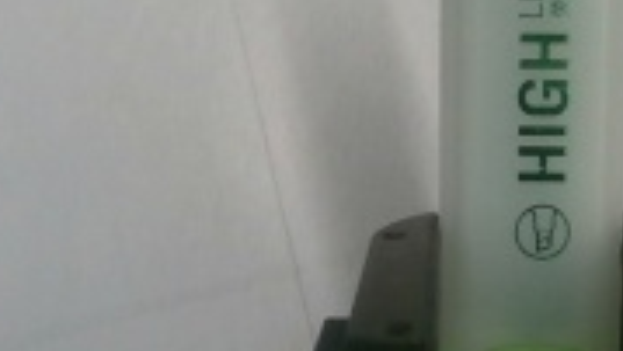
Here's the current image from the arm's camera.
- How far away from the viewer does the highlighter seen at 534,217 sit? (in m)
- Its depth is about 0.079m.
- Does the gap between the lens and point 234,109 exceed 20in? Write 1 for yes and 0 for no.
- 0
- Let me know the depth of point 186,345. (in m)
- I'd estimate 0.169m.
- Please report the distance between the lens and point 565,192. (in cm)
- 7.9cm, roughly.
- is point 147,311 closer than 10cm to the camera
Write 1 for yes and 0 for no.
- 0
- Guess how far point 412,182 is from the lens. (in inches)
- Maybe 6.9in.
